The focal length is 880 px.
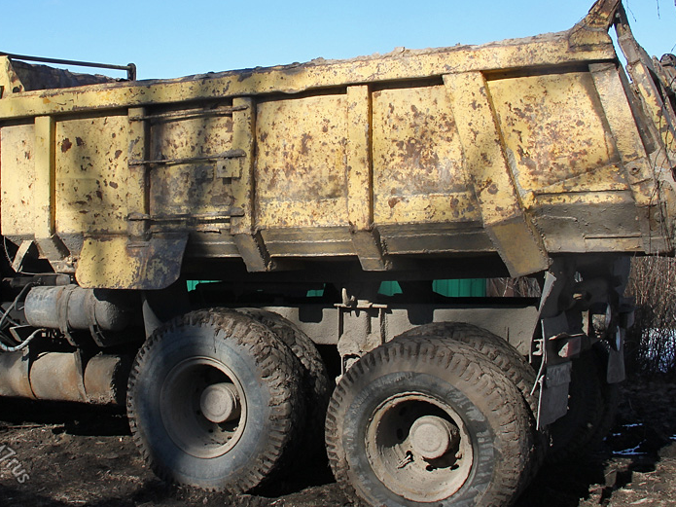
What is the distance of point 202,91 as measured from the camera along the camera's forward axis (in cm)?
512

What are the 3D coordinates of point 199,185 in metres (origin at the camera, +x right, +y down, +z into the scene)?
(-0.82, -0.41, 5.21)

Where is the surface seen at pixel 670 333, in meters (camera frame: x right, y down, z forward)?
(3.03, 0.72, 8.54)

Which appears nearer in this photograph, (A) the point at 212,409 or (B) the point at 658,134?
(B) the point at 658,134

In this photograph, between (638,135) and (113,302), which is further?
(113,302)

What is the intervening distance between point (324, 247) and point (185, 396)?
1.36 m

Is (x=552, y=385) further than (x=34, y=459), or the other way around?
(x=34, y=459)

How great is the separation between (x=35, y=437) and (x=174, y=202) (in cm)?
252

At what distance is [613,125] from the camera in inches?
169

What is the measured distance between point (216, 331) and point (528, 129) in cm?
212

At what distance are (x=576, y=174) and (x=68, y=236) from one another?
314 cm

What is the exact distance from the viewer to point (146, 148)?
17.5 feet

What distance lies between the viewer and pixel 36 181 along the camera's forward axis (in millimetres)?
5626

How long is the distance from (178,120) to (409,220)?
5.15 ft

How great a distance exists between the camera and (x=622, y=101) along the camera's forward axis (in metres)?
4.25

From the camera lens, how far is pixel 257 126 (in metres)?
5.05

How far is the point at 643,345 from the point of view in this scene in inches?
341

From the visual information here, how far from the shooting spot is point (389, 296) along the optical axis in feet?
17.7

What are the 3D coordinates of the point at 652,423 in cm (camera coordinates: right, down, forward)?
(242, 131, 723)

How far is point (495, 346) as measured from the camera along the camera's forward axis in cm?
467

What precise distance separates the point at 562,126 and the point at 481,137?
382 millimetres
